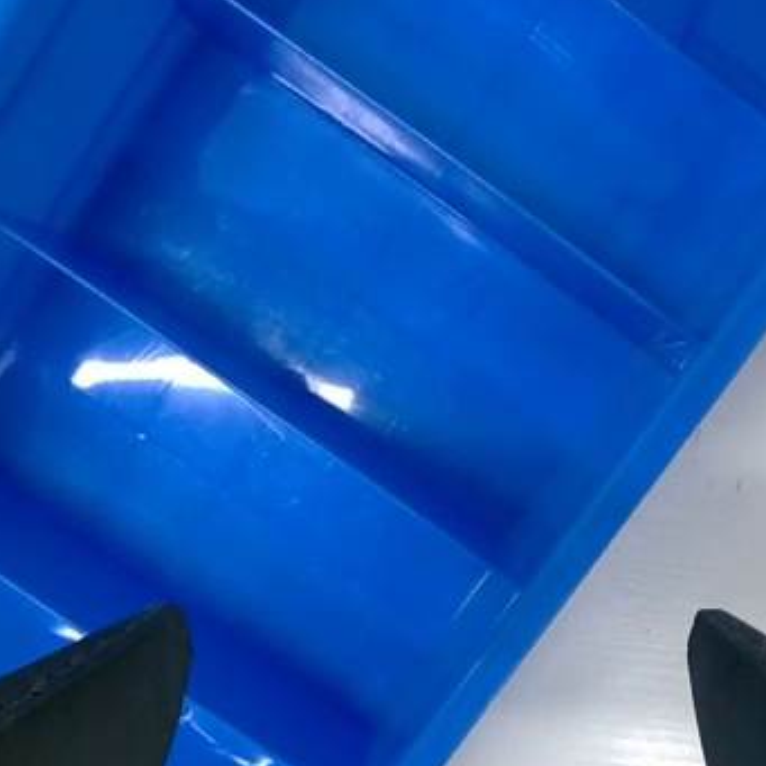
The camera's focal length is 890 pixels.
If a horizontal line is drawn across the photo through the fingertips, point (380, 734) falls below it.
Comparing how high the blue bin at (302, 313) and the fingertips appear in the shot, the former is higher.
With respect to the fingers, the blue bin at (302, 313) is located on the left.
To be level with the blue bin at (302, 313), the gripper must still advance 16 centimetres.
